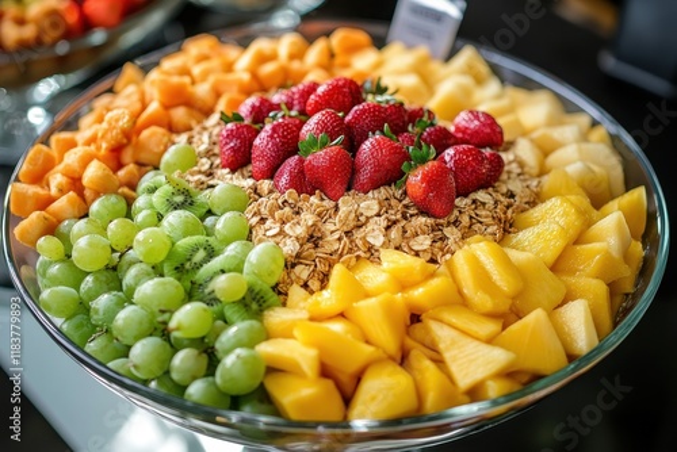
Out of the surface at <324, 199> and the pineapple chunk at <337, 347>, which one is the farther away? surface at <324, 199>
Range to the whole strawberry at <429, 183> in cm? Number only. 60.2
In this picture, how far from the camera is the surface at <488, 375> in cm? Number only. 53.0
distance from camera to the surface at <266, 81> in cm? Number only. 74.0
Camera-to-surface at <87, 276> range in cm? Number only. 59.0
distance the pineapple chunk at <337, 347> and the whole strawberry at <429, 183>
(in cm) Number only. 11.4
